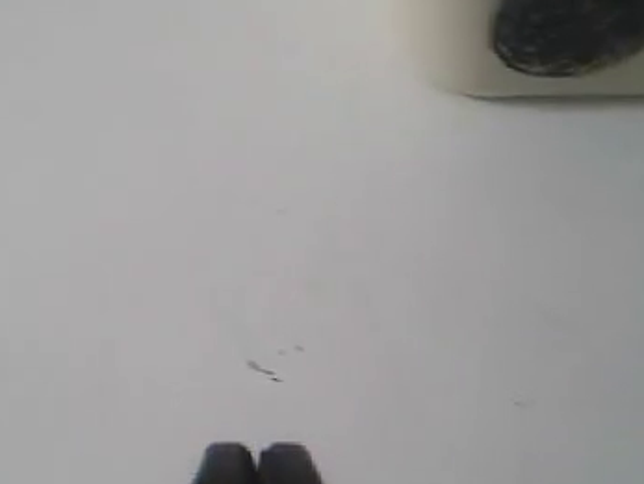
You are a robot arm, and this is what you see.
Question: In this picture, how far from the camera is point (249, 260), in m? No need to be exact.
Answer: 0.37m.

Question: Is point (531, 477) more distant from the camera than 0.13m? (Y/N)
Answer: Y.

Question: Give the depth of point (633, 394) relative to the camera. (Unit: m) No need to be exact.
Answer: 0.33m.

